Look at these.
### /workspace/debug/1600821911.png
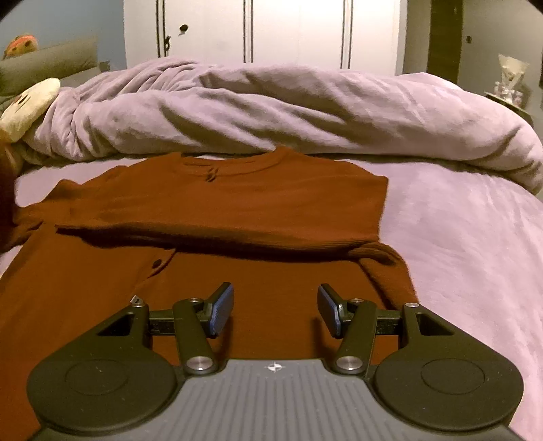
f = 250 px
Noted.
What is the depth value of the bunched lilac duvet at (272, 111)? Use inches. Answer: around 16.0 inches
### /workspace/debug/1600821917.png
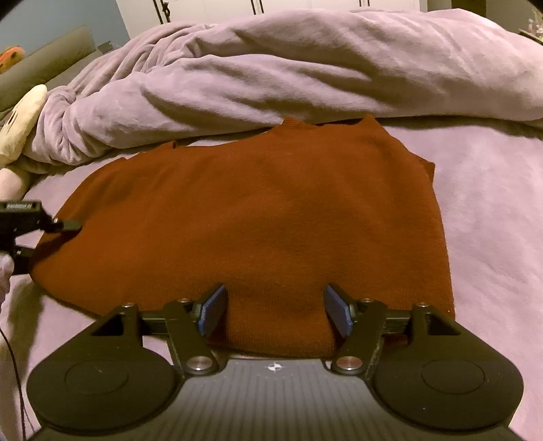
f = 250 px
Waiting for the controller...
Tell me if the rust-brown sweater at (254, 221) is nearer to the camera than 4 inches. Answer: no
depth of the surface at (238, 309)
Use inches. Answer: around 5.5 inches
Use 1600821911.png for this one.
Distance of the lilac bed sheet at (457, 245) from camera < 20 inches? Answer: yes
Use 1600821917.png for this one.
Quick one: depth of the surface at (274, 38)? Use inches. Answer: around 11.2 inches
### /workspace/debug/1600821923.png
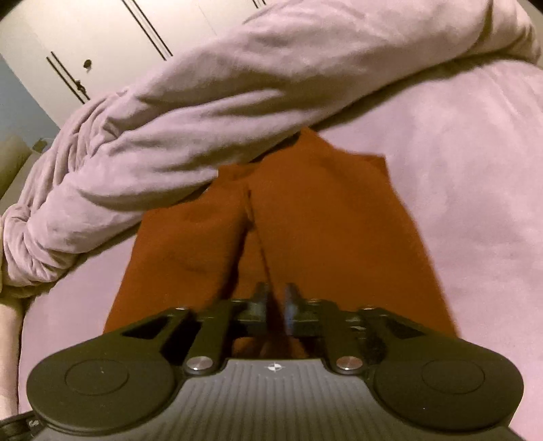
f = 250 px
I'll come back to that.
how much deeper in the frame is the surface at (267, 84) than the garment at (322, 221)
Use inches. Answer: around 3.5 inches
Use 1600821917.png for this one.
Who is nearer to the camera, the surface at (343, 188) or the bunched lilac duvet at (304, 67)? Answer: the surface at (343, 188)
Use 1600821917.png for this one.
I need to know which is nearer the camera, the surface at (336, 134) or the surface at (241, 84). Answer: the surface at (336, 134)
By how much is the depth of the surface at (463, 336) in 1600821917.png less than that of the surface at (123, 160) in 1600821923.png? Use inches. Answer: 10.3 inches
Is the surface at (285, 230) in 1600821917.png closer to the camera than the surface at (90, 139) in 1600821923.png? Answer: yes
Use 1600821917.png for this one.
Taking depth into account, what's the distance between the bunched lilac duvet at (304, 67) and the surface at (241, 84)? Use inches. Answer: around 3.5 inches
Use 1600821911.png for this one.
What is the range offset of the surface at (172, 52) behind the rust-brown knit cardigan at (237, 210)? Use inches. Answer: around 58.5 inches
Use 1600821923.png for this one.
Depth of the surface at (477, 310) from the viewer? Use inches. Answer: around 4.7 inches
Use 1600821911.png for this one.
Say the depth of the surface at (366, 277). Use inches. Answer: around 8.0 inches
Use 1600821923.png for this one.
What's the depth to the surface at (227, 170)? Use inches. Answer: around 11.5 inches
